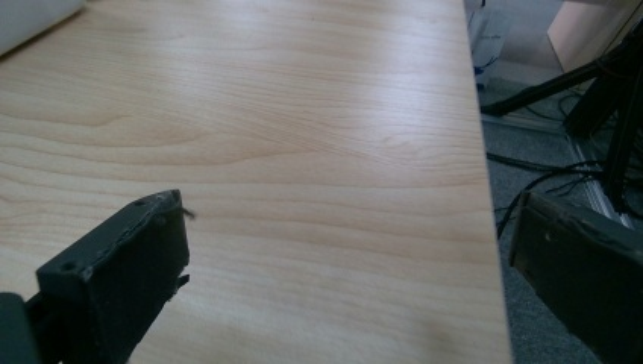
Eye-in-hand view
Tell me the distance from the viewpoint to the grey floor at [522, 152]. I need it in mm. ~1025 mm.
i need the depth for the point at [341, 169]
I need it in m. ~0.161 m.
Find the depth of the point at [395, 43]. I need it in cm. ~25.0 cm.
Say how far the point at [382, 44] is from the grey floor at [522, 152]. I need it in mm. ~972 mm.
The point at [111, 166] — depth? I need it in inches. ~6.2 in.
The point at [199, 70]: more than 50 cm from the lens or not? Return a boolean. False
